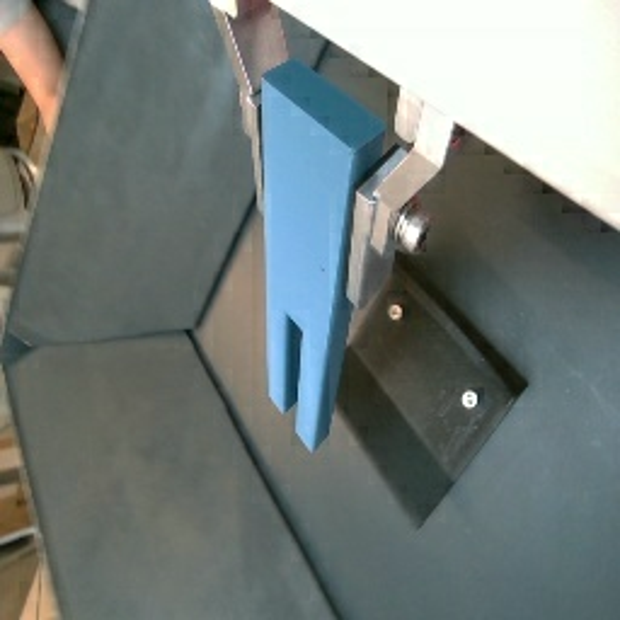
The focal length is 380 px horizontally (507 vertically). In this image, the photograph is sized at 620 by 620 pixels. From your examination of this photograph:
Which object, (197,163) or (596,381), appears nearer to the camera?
(596,381)

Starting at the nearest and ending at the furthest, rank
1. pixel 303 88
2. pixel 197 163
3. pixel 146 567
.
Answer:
pixel 303 88 → pixel 146 567 → pixel 197 163

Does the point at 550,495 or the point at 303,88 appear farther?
the point at 550,495

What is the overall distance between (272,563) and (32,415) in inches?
12.19

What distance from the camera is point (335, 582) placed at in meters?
0.350

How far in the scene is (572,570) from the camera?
0.247 meters

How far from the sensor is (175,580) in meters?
0.355

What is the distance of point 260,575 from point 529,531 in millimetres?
230

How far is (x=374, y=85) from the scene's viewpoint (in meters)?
0.342

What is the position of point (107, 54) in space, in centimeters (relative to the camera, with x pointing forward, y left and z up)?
(37.1, 19.3, 19.0)

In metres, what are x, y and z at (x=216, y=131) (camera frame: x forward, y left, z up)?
(0.394, 0.090, 0.140)

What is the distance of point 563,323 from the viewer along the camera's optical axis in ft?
0.833

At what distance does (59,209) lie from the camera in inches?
16.65

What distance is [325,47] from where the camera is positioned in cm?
37.3

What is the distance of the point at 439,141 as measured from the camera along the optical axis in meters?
0.094

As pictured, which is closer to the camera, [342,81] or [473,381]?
[473,381]

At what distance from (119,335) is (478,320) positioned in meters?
0.415

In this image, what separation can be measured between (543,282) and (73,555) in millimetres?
453

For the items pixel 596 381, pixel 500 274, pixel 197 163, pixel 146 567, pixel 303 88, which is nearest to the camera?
pixel 303 88

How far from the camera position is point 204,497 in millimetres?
388

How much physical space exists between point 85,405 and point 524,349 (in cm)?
45.2

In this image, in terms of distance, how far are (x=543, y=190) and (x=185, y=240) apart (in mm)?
350

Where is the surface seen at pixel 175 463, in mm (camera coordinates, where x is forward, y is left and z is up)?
(405, 137, -124)
